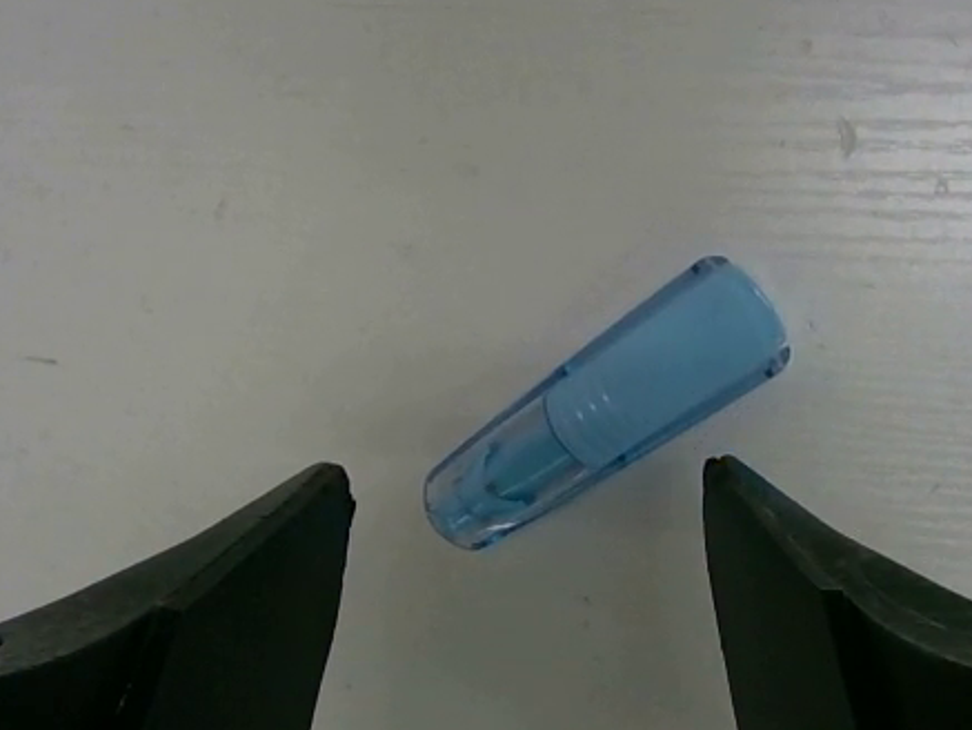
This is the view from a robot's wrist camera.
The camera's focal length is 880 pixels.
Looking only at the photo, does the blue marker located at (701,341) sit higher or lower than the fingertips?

higher

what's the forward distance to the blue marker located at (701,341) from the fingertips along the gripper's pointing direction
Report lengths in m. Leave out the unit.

0.030

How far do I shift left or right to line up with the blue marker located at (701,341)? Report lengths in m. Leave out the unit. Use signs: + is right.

0.033

